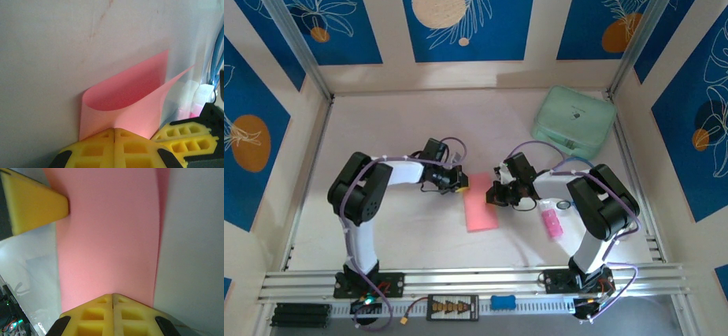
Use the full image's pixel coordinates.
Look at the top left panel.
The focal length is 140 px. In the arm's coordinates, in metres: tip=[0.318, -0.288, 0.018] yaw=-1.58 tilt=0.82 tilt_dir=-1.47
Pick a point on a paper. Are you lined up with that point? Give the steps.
Paper: at (133, 91)
Going straight down, the gripper lands at: (112, 133)
Gap right in the picture ~ 0.020 m
Gap up in the picture ~ 0.025 m
Picture right, in the arm's axes = (cos(yaw), sin(yaw)) = (cos(-1.58), sin(-1.58)) = (-0.009, -1.000)
Picture up, in the arm's axes = (-sin(yaw), cos(yaw)) = (1.000, -0.009)
Move = gap right * picture right + gap up * picture up = 0.020 * (-0.009, -1.000) + 0.025 * (1.000, -0.009) = (0.025, -0.020) m
Target = tip + move = (0.318, -0.288) + (0.025, -0.020) = (0.343, -0.308) m
Length of the move = sqrt(0.025**2 + (-0.020)**2) = 0.032 m
Lined up (within 0.02 m)? 0.032 >= 0.02, so no
